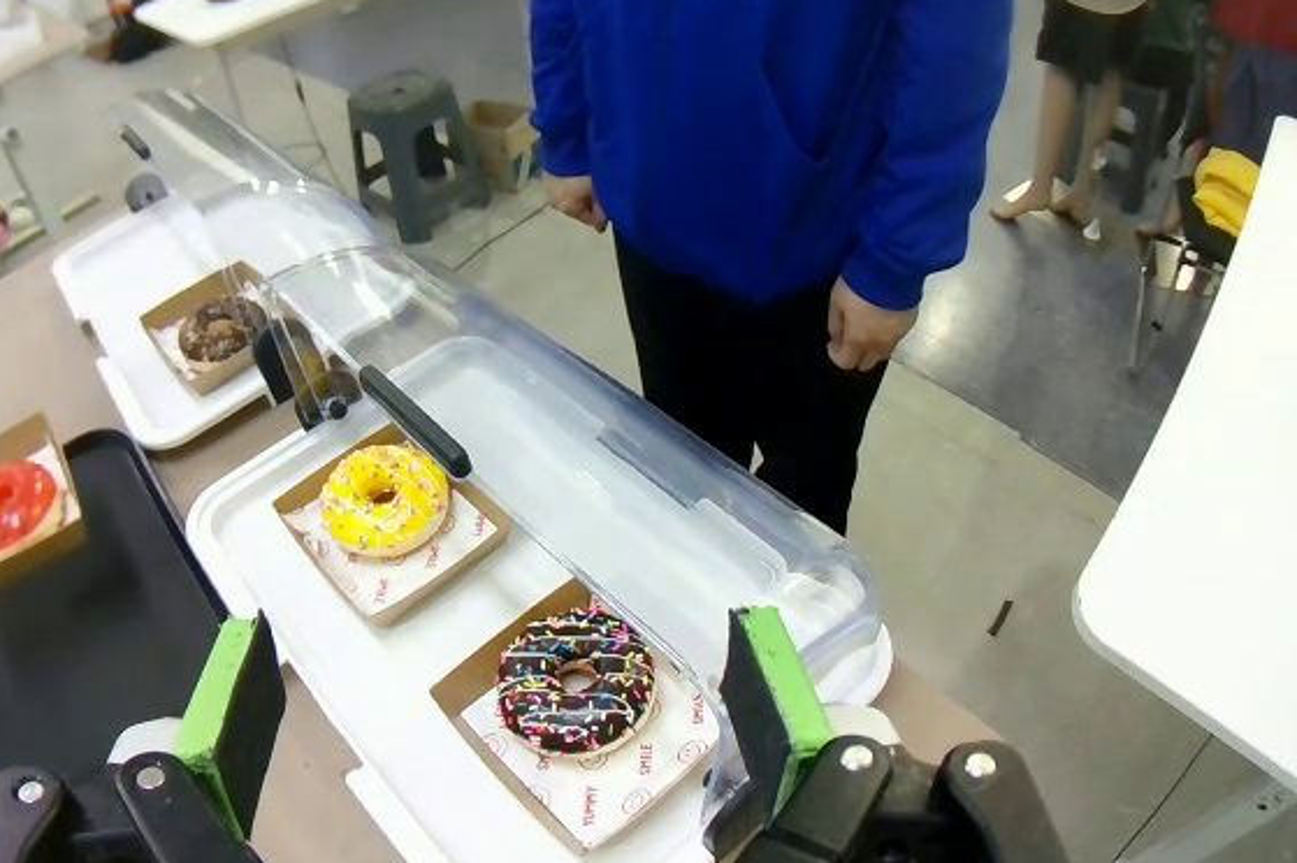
(1) If you average the pixel positions of the red donut seen at (10, 504) and the yellow donut seen at (386, 497), is the result to the left or right of the red donut seen at (10, 504)?
Solution: right
(2) If y grows downward from the top of the photo, does the yellow donut seen at (386, 497) have a smaller y than the dark sprinkled donut seen at (592, 643)?
Solution: yes
(3) In an upside-down mirrored copy of this picture, flipped only top to bottom, which half holds the red donut seen at (10, 504): left or right?
Solution: left
(4) To stop the yellow donut seen at (386, 497) from being pushed sideways into the dark sprinkled donut seen at (592, 643), which side of the yellow donut seen at (386, 497) should a stopper go on, left or right, as the camera sees it?
Solution: right
(5) If each half of the frame held a separate inventory, which half's inventory, left or right, would be missing the large black plastic tray seen at (93, 648)?
Solution: right
